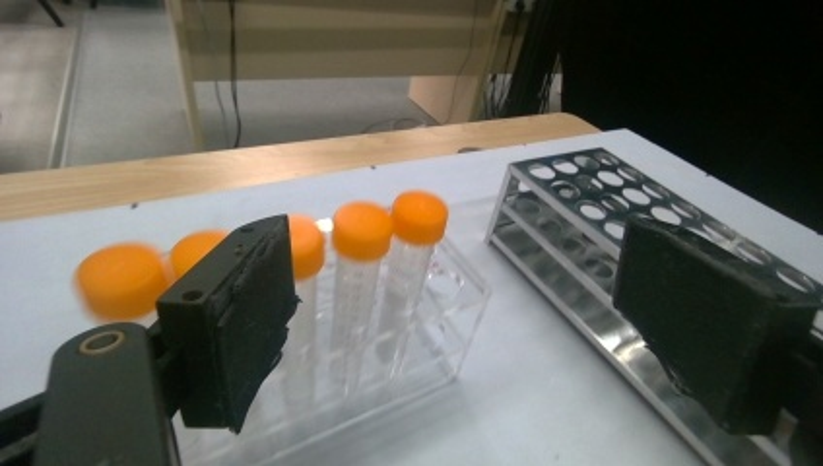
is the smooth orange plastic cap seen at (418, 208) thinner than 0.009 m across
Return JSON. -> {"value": false}
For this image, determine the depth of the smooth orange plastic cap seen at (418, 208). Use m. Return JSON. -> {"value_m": 0.155}
